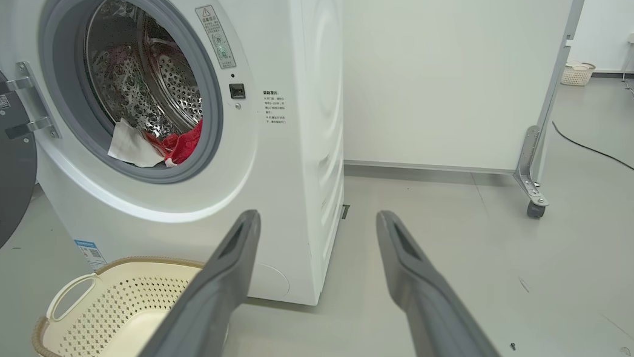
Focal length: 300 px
Report the depth value at the cream basket at <112, 319>. In centimetres, please. A rough figure will do. Leave out the unit. -> 54
How long would a straight line from the point at <16, 14> to the cream basket at <112, 319> be in centimetres? A rough figure will do. Leave out the unit. -> 53
The point at <426, 120> to the castor at <533, 206>, how far in centimetres? A rough figure will do. Leave out the unit. -> 38
Quick one: the washing machine at <294, 156> or the point at <295, 327>, which is farther out from the camera? -> point at <295, 327>
Tell me the distance from the viewpoint to the castor at <533, 206>. In centimetres, please. A rough figure will do. Leave out the unit. -> 80
Guess how far the point at <468, 27> is from the lens. In centimetres, please. A rough figure will do. Leave out the unit. -> 82
how far is the point at <554, 233> from the washing machine at <294, 156> in real life
In centimetres, please. A rough figure will do. Leave out the unit. -> 73
